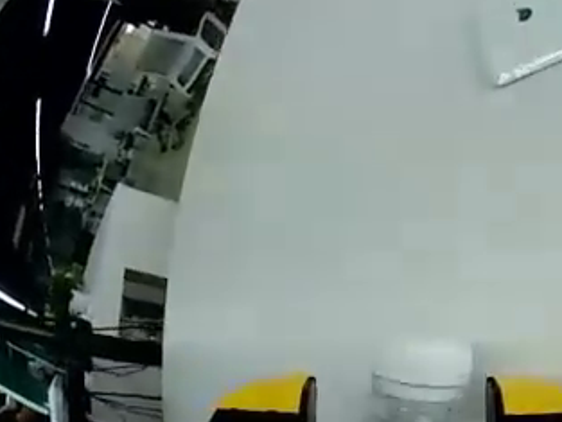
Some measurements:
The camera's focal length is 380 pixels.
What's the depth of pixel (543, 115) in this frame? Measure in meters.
0.125 m
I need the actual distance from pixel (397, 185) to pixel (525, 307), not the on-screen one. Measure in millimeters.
94 mm
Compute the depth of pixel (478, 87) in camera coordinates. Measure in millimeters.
159 mm
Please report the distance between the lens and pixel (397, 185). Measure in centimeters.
18.9 cm
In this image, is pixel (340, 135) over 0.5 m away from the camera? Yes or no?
No
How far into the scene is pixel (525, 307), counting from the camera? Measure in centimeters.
11.5 cm
